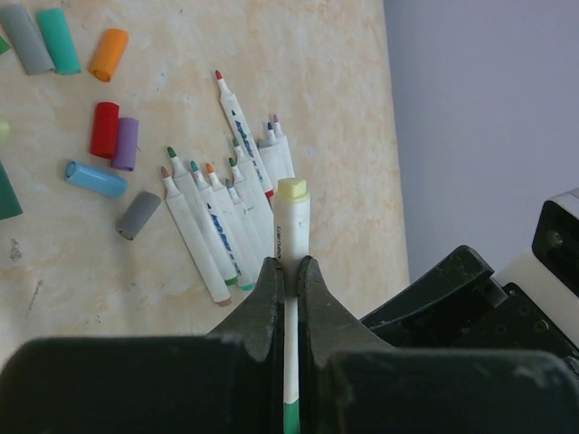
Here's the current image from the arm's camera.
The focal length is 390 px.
Along the camera's viewing axis, the surface at column 1, row 151 is 18.3 centimeters out.
The range offset of the surface at column 553, row 169 beyond the surface at column 134, row 100 is 37.7 centimeters.
The distance separating the surface at column 553, row 169 and the surface at column 1, row 151 is roughly 71.3 centimeters.
Seen from the camera, the surface at column 51, row 121 lies at a depth of 20.2 centimeters.
